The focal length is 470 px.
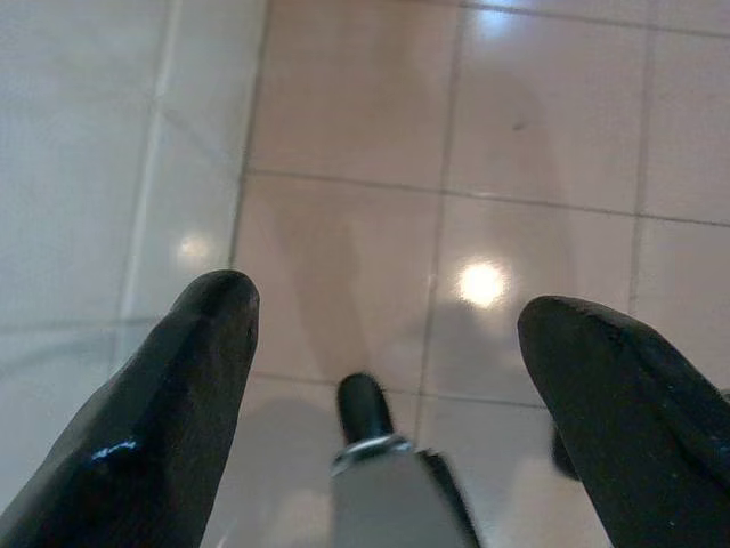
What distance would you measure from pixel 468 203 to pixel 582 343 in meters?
0.617

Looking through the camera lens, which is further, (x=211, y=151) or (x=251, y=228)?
(x=251, y=228)

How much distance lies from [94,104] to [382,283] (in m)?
0.427

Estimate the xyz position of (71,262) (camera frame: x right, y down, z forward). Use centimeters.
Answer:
(-19.9, -0.7, 31.1)

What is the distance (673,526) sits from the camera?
6.3 centimetres

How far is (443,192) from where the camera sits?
26.79 inches

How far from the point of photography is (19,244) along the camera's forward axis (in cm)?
26.7

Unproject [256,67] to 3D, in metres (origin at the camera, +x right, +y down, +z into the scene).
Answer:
(-0.166, -0.303, 0.687)

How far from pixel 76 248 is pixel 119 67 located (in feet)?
0.458

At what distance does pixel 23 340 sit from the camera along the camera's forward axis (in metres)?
0.276

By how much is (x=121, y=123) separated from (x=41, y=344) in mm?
172

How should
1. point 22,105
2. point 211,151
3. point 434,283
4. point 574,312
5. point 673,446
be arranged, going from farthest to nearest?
point 434,283
point 211,151
point 22,105
point 574,312
point 673,446

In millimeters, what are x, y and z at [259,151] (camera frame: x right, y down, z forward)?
(-161, -180, 689)

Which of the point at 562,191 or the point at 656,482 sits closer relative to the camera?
the point at 656,482

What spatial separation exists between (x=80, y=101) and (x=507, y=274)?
0.547 m

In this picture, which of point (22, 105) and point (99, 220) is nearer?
point (22, 105)

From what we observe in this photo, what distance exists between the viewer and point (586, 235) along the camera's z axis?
677mm

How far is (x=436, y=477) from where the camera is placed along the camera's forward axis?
0.274m

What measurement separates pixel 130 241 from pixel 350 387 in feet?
1.202

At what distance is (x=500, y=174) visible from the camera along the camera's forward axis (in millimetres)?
684

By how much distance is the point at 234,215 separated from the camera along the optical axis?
0.655 metres

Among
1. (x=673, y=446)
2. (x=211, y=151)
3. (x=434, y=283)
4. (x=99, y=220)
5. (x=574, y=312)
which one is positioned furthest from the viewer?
(x=434, y=283)

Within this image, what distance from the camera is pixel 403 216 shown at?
0.677m
